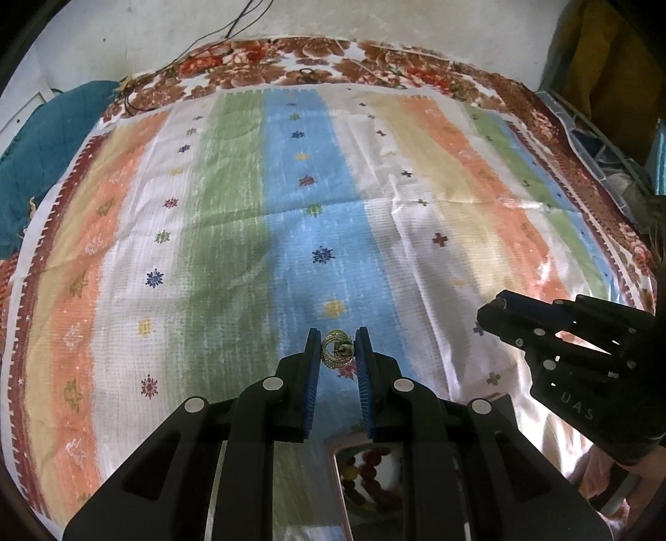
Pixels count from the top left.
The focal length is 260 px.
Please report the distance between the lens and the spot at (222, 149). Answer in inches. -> Maybe 13.0 inches.
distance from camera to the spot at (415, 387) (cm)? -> Estimated at 7.5 centimeters.
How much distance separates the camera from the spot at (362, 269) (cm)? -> 26.0 centimeters.
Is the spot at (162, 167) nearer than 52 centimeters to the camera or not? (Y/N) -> Y.
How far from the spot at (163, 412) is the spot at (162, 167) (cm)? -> ~34.2 centimeters
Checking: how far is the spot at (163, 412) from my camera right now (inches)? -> It's roughly 6.3 inches from the lens.
